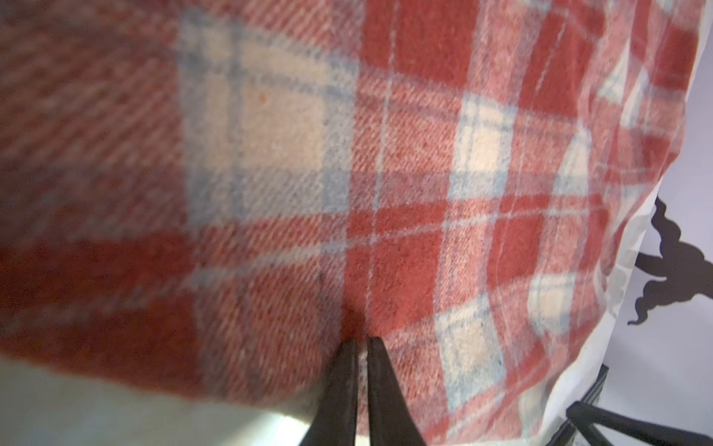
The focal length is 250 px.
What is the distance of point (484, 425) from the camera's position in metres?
0.143

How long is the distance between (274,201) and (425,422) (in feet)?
0.374

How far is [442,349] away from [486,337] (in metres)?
0.038

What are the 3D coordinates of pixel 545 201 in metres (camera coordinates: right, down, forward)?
(0.113, -0.008, 0.151)

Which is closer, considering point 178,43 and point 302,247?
point 178,43

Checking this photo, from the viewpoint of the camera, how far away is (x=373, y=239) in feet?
0.287

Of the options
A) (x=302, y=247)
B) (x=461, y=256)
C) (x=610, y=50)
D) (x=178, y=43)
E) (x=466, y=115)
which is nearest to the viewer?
(x=178, y=43)

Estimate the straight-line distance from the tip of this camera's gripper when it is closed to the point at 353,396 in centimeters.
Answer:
2.6

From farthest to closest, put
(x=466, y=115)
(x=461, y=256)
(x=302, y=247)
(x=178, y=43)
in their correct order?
(x=461, y=256) → (x=466, y=115) → (x=302, y=247) → (x=178, y=43)

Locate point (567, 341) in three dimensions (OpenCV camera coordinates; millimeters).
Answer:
(175, 99, 207)

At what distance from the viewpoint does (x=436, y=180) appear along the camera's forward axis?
9.7cm

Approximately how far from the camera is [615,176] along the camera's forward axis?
218 mm

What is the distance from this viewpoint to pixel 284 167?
0.066 meters

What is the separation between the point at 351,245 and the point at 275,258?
2.5 centimetres

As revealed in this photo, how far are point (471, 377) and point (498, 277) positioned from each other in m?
0.053

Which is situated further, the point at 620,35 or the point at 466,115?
the point at 620,35

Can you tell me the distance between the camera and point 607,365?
51.6 centimetres

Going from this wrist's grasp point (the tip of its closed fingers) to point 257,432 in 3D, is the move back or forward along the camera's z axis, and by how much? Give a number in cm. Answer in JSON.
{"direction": "back", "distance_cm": 1.8}

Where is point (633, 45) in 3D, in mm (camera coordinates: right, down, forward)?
(198, -115, 179)

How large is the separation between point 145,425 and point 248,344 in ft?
0.092

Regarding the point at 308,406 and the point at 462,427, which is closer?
the point at 308,406

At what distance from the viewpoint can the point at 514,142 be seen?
0.120 meters

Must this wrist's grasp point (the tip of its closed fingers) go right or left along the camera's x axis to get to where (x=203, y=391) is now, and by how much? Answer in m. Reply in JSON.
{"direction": "left", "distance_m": 0.042}

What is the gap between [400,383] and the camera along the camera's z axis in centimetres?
10.6

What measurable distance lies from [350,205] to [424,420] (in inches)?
3.95

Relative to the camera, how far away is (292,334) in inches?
3.01

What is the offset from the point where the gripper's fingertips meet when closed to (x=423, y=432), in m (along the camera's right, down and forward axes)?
(0.029, 0.040, 0.016)
